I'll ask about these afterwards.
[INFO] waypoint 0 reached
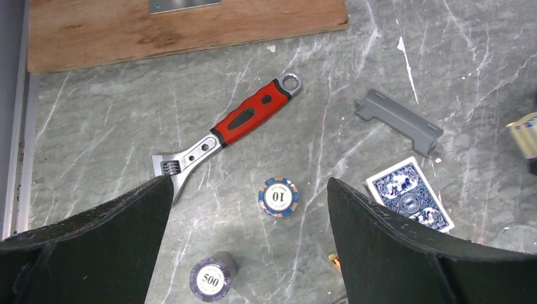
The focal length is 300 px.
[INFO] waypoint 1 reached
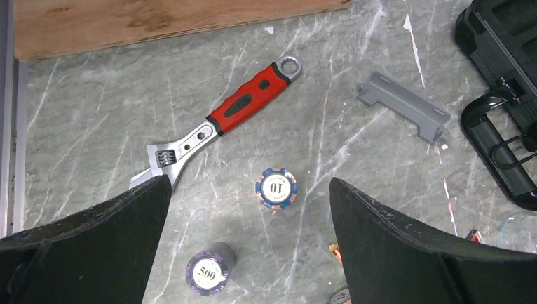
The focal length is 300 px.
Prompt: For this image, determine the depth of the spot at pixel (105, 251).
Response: 8.8 centimeters

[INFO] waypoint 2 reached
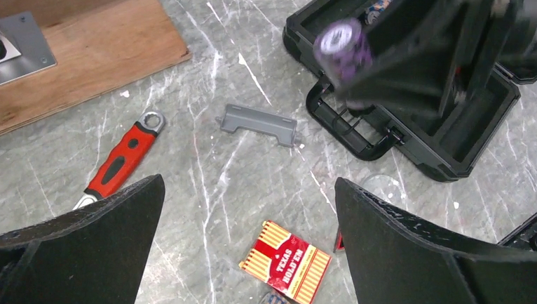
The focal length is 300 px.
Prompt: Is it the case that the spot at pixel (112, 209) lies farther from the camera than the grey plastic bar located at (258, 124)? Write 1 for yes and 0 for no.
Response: 0

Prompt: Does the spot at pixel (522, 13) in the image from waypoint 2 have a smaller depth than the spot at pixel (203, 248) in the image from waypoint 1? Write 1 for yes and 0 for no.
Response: 1

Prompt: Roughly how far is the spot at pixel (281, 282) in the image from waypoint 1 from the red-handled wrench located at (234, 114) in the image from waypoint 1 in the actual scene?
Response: 19.8 centimeters

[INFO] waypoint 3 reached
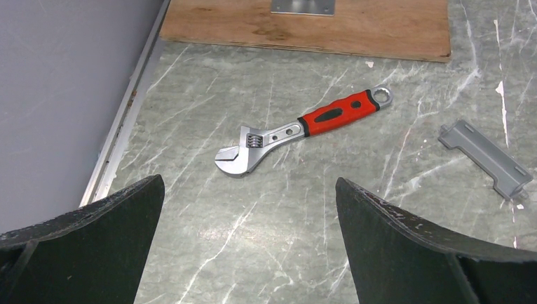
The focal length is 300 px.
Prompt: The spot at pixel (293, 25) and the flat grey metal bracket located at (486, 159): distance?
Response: 32.2 centimeters

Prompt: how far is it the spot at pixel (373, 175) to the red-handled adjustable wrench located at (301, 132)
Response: 10.7 centimeters

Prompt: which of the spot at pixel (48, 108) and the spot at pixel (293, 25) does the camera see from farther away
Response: the spot at pixel (293, 25)

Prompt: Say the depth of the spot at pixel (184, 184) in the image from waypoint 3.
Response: 40.0 centimeters

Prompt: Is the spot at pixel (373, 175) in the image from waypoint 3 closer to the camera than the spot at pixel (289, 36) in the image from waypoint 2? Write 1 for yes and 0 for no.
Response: 1

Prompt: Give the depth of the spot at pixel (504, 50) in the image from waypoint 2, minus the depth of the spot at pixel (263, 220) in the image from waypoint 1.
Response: -16.3 centimeters

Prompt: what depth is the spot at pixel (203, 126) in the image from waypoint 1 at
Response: 36.0 centimeters

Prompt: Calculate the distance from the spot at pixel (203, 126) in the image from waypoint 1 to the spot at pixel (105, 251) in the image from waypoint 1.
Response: 28.0 centimeters

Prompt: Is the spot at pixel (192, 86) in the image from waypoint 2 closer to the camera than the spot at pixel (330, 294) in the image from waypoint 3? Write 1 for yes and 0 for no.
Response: 0

